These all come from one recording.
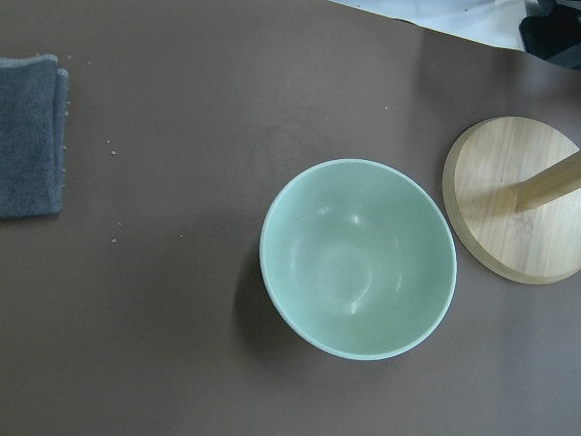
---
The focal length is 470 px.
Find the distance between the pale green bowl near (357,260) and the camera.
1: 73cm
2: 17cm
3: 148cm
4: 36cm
4
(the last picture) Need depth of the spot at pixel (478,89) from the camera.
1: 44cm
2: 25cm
1
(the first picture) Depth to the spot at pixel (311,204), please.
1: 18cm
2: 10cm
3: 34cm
3
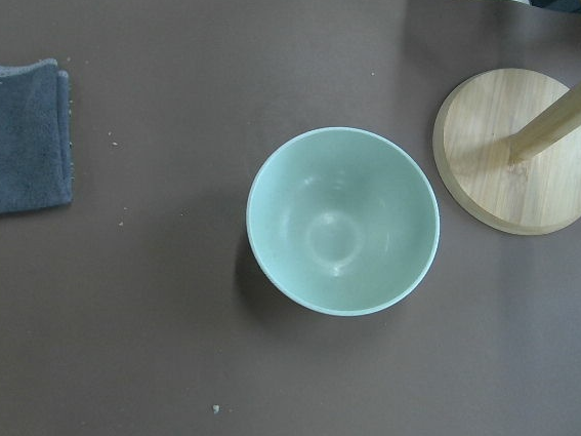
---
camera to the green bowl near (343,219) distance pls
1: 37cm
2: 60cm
1
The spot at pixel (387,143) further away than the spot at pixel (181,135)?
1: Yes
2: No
2
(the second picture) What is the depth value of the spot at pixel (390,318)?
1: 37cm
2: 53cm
1
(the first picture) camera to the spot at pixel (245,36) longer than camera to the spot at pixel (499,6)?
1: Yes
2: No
2
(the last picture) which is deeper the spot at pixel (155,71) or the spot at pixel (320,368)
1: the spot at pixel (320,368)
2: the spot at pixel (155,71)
2
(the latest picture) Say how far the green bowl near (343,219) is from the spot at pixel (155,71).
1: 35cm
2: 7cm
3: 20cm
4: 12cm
3
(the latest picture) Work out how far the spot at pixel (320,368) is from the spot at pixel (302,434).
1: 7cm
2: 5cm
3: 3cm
2
